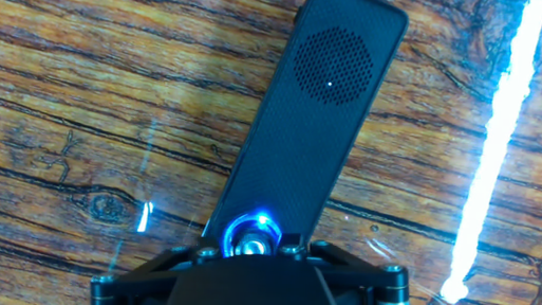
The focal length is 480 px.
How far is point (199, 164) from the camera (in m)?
0.333
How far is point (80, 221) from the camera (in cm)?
33.2
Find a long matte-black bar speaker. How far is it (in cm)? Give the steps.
Position in the image: (350, 28)
Opposite edges: (261, 104), (352, 145)
Size in the image = √((352 - 261)² + (145 - 104)²) = 100 px
Real size ≈ 5.7 cm
Distance from the camera = focal length · real size / size in the image = 480 · 5.7 / 100 = 27.4 cm
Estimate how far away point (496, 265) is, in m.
0.363
